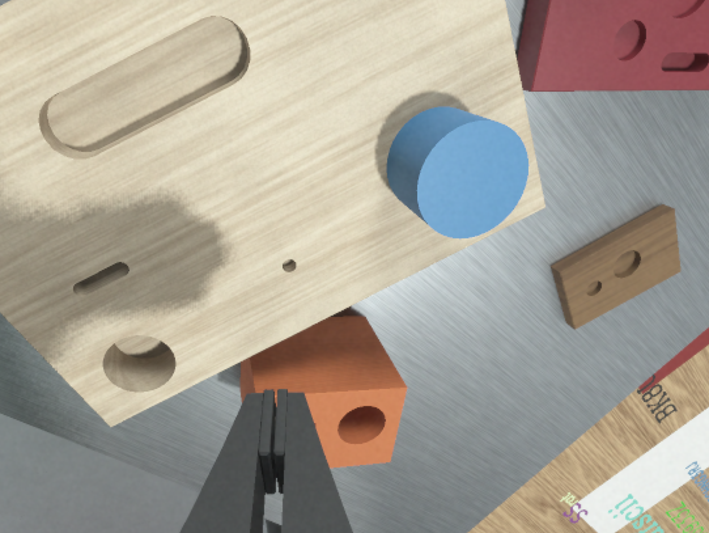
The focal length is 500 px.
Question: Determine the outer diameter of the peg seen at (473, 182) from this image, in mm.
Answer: 36mm

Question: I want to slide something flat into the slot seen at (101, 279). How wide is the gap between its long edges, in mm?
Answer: 5mm

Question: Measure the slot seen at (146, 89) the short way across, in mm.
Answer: 19mm

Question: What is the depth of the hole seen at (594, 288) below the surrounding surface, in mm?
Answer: 3mm

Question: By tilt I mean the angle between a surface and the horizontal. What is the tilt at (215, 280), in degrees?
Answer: 0°

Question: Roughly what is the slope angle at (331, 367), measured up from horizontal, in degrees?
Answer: 90°

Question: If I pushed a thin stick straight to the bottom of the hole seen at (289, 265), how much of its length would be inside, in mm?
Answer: 6mm

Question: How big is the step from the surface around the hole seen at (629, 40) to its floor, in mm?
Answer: 4mm

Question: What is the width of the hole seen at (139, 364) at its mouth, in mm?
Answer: 25mm

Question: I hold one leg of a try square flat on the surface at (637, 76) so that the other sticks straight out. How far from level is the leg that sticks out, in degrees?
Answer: 90°

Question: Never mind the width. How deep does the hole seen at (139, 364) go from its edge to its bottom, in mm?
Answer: 22mm

